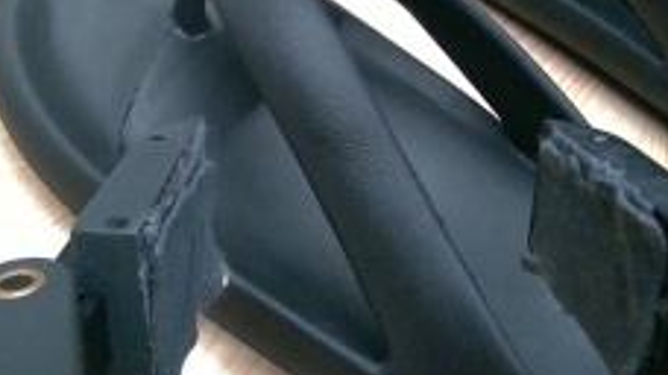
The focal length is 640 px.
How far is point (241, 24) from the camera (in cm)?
16.2
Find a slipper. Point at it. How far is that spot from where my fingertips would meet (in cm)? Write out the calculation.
Where the fingertips would meet: at (365, 200), depth: about 11.4 cm
Slipper: at (162, 24), depth: about 20.6 cm
Forward = object depth - fingertip depth = 20.6 - 11.4 = 9.2 cm
Right of the fingertips: about -5.8 cm
Down from the fingertips: about -5.1 cm
Total distance = sqrt(forward^2 + right^2 + down^2) = sqrt(9.2^2 + (-5.8)^2 + (-5.1)^2) = 12.0 cm
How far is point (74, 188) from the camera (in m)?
0.17
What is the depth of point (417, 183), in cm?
15.1
